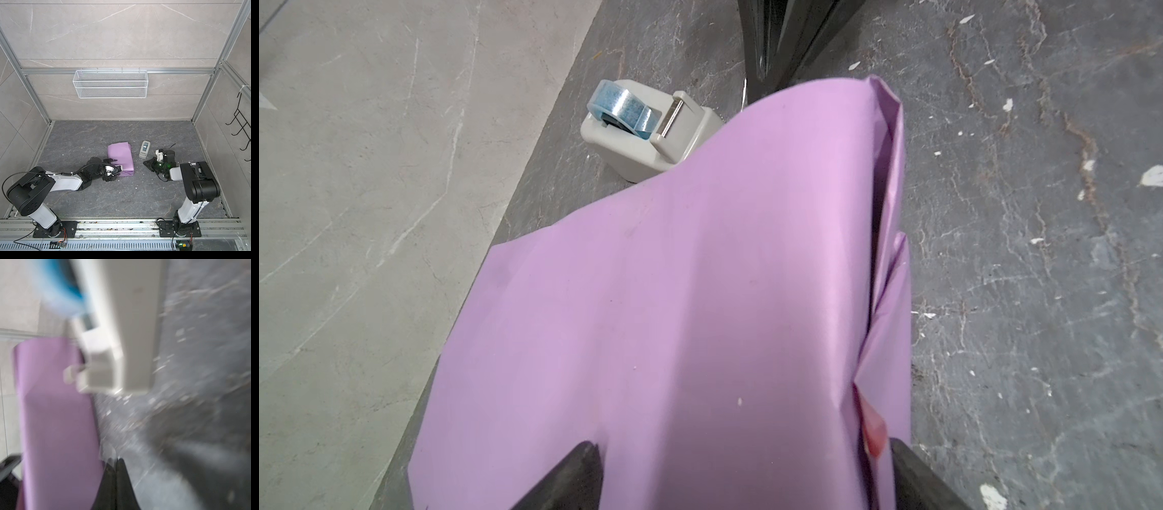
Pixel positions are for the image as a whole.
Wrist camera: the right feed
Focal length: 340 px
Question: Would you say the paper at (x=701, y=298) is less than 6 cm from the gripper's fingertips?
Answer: yes

